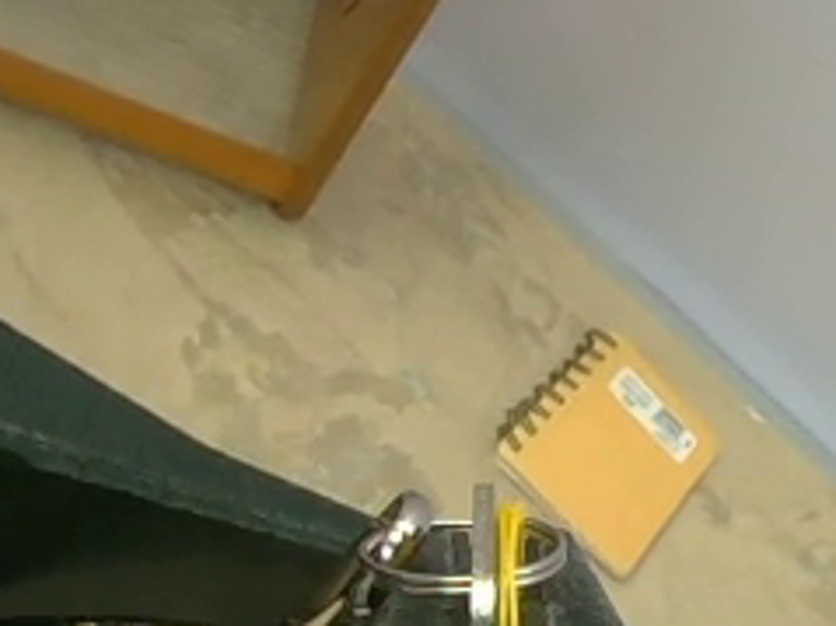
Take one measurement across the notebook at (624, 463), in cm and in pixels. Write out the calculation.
Physical span ≈ 8.5 cm
Opposite edges: (542, 381), (673, 512)
Apparent span = √((673 - 542)² + (512 - 381)²) = 185 px
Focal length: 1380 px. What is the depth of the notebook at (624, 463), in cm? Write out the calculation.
Distance = focal length × physical span / apparent span = 1380 × 8.5 / 185 = 63.4 cm
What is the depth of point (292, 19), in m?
0.676
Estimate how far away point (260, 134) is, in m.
0.629
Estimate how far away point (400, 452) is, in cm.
58.5
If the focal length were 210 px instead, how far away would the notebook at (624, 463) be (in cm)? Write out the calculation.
Distance = focal length × physical span / apparent span = 210 × 8.5 / 185 = 9.6 cm
